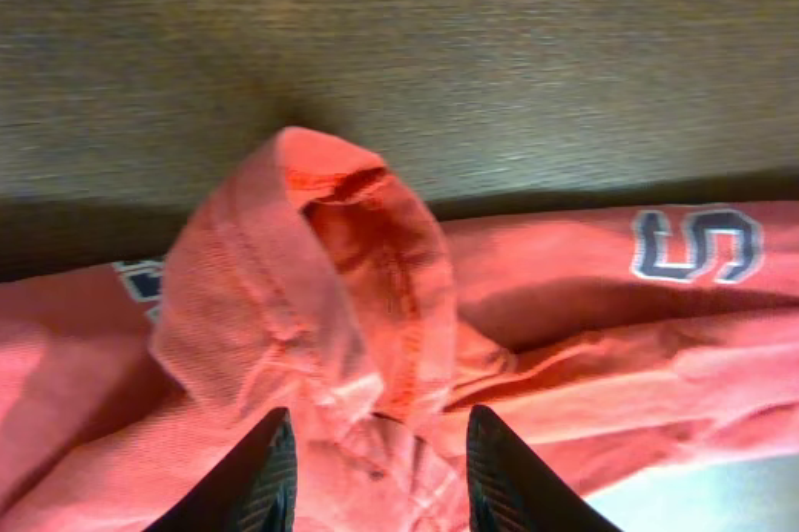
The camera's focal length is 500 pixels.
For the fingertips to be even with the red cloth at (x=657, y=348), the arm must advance 7.5 cm.
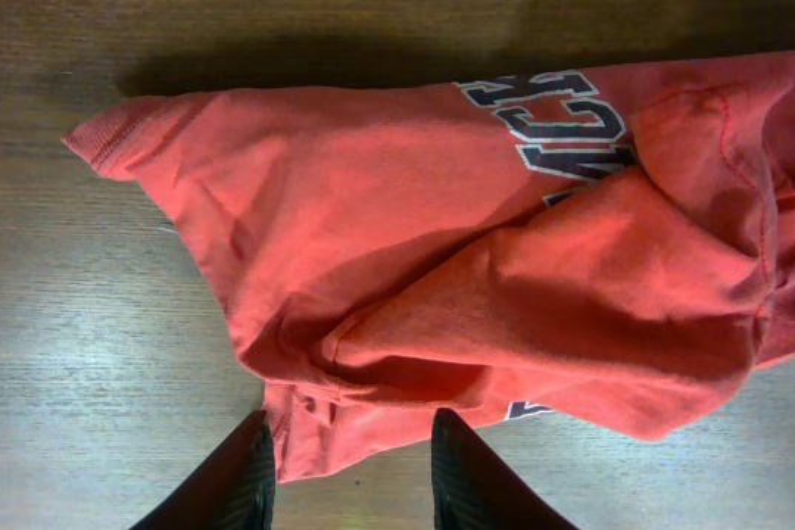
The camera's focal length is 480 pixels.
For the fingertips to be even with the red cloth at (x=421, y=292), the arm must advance 8.6 cm.
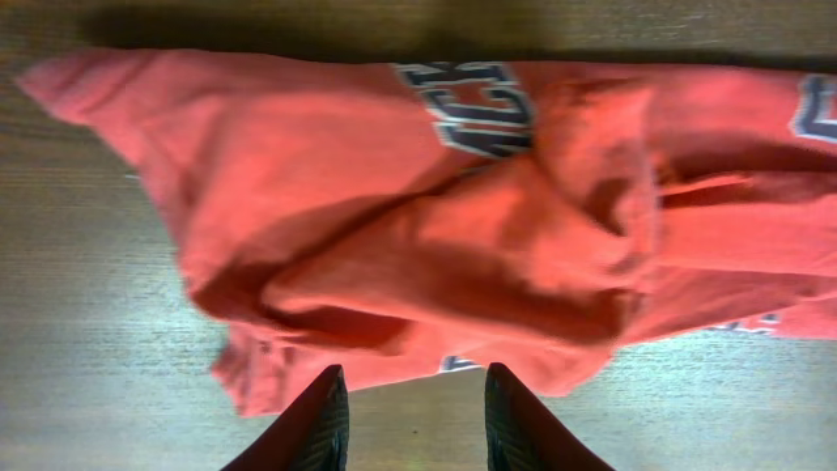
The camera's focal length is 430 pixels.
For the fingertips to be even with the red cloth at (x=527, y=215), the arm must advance 8.4 cm.
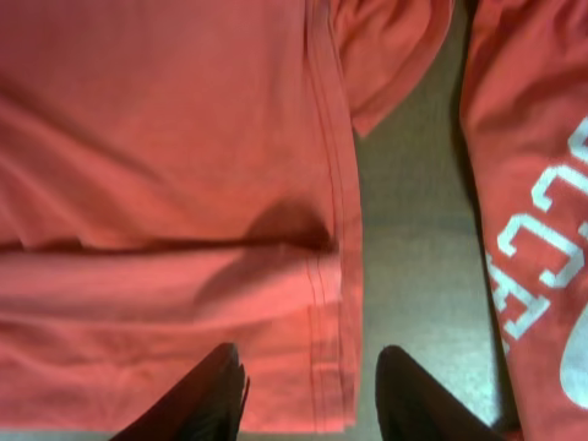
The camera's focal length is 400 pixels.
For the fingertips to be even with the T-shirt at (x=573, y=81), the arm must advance 17.7 cm.
